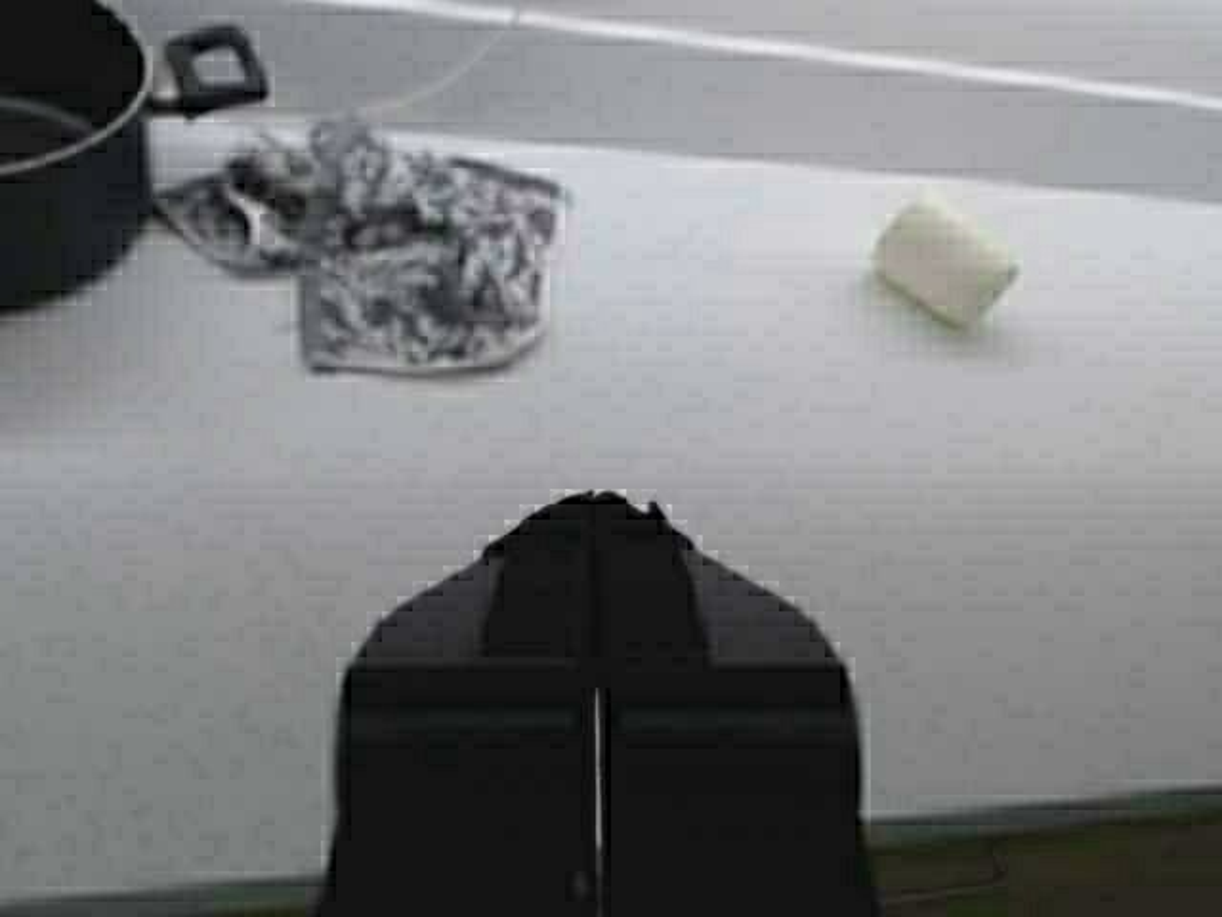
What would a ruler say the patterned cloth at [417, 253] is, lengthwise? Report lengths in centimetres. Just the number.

24.0

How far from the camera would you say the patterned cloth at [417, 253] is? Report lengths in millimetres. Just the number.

743

